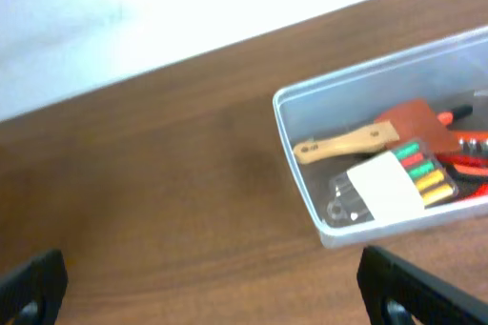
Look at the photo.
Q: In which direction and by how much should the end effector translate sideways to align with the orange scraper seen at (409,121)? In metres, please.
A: That's 0.248 m right.
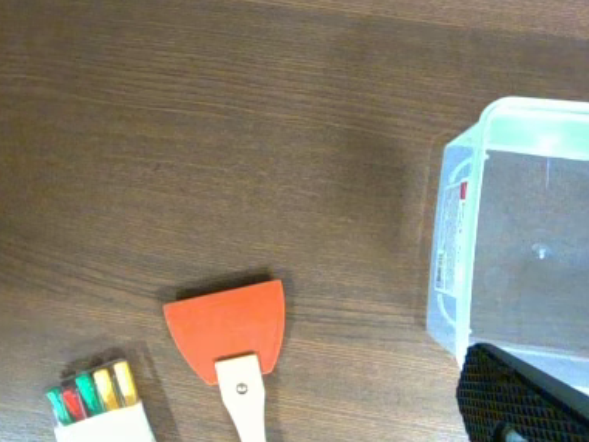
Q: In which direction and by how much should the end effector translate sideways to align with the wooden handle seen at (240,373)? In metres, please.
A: That's 0.011 m right.
